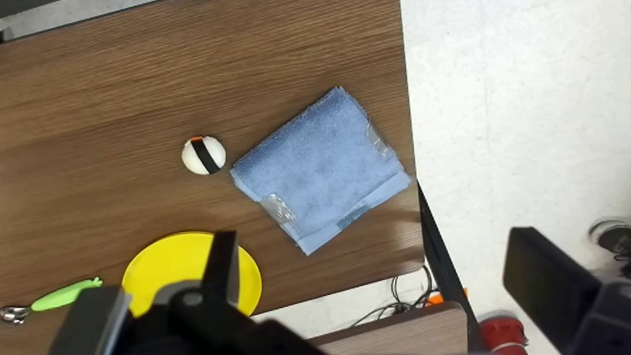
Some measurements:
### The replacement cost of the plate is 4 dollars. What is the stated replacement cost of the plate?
4 dollars

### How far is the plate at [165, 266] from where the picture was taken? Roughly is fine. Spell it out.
sixty-four centimetres

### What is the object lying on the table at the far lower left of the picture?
It is a utensil with a green handle and a shiny metal end.

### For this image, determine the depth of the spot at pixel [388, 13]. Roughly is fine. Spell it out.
fifty-three centimetres

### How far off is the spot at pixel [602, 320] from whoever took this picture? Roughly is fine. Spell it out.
ten centimetres

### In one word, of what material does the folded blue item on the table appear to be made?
Fabric

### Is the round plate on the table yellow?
Yes, it is yellow.

